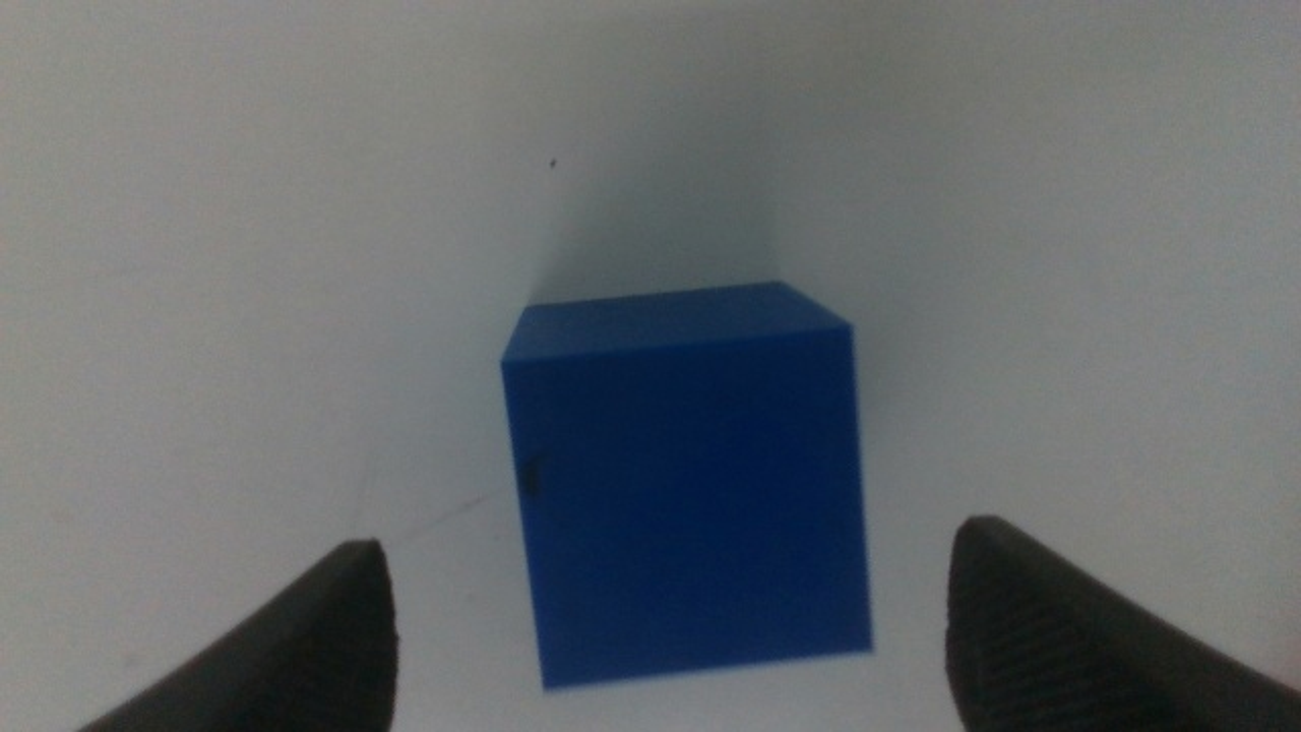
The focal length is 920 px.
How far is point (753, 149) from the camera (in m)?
0.17
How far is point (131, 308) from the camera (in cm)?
17.2
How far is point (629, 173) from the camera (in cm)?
17.2
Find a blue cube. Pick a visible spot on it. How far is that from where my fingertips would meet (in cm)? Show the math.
Where the fingertips would meet: at (689, 591), depth ≈ 11.9 cm
Blue cube: at (690, 478), depth ≈ 13.2 cm
Forward = object depth − fingertip depth = 13.2 − 11.9 = 1.3 cm
Right of the fingertips ≈ 0.1 cm
Down from the fingertips ≈ -1.3 cm
Total distance = √(forward² + right² + down²) = √(1.3² + 0.1² + (-1.3)²) = 1.8 cm
